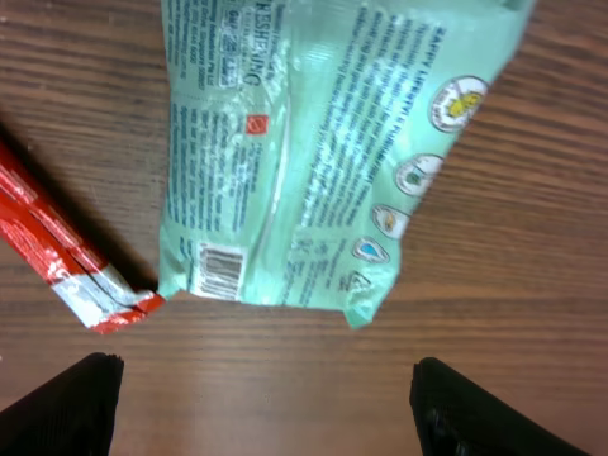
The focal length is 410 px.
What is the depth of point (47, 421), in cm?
6.7
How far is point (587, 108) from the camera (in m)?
0.12
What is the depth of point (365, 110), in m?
0.10
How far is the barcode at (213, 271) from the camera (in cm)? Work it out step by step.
True size ≈ 1.4 cm
Opposite edges: (198, 269), (241, 275)
Size in the image = √((241 - 198)² + (275 - 269)²) = 43 px
Depth = focal length · true size / size in the image = 410 · 1.4 / 43 = 13.3 cm
